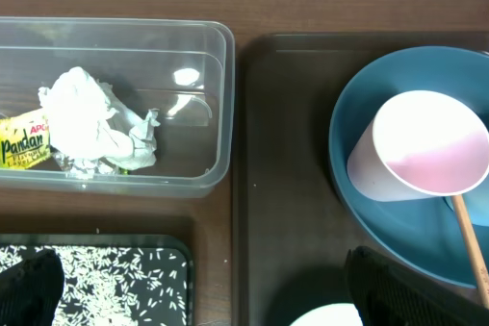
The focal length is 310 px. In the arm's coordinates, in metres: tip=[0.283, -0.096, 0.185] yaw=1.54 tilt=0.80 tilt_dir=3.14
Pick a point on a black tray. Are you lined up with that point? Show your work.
Black tray: pixel (296, 230)
Where the gripper would land if lowered vertically: (206, 264)
Gap right in the picture ≈ 0.081 m
Gap up in the picture ≈ 0.031 m
Picture right, in the arm's axes = (cos(yaw), sin(yaw)) = (cos(1.54), sin(1.54)) = (0.031, 1.000)
Picture up, in the arm's axes = (-sin(yaw), cos(yaw)) = (-1.000, 0.031)
Move = gap right * picture right + gap up * picture up = 0.081 * (0.031, 1.000) + 0.031 * (-1.000, 0.031) = (-0.028, 0.082) m
New position = tip + move = (0.283, -0.096) + (-0.028, 0.082) = (0.255, -0.014) m
Length of the move = sqrt((-0.028)^2 + 0.082^2) = 0.087 m
Lined up (within 0.02 m)? 0.087 >= 0.02, so no
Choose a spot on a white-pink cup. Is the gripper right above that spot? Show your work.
White-pink cup: pixel (421, 158)
Where the gripper would land if lowered vertically: (206, 264)
Gap right in the picture ≈ 0.180 m
Gap up in the picture ≈ 0.086 m
Picture right, in the arm's axes = (cos(yaw), sin(yaw)) = (cos(1.54), sin(1.54)) = (0.031, 1.000)
Picture up, in the arm's axes = (-sin(yaw), cos(yaw)) = (-1.000, 0.031)
Move = gap right * picture right + gap up * picture up = 0.180 * (0.031, 1.000) + 0.086 * (-1.000, 0.031) = (-0.080, 0.183) m
New position = tip + move = (0.283, -0.096) + (-0.080, 0.183) = (0.203, 0.087) m
Length of the move = sqrt((-0.080)^2 + 0.183^2) = 0.200 m
Lined up (within 0.02 m)? 0.200 >= 0.02, so no
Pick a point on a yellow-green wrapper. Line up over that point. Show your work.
Yellow-green wrapper: pixel (13, 137)
Where the gripper would land if lowered vertically: (206, 264)
Gap right in the picture ≈ -0.191 m
Gap up in the picture ≈ 0.117 m
Picture right, in the arm's axes = (cos(yaw), sin(yaw)) = (cos(1.54), sin(1.54)) = (0.031, 1.000)
Picture up, in the arm's axes = (-sin(yaw), cos(yaw)) = (-1.000, 0.031)
Move = gap right * picture right + gap up * picture up = -0.191 * (0.031, 1.000) + 0.117 * (-1.000, 0.031) = (-0.123, -0.187) m
New position = tip + move = (0.283, -0.096) + (-0.123, -0.187) = (0.160, -0.283) m
Length of the move = sqrt((-0.123)^2 + (-0.187)^2) = 0.224 m
Lined up before the move (within 0.02 m)? 0.224 >= 0.02, so no
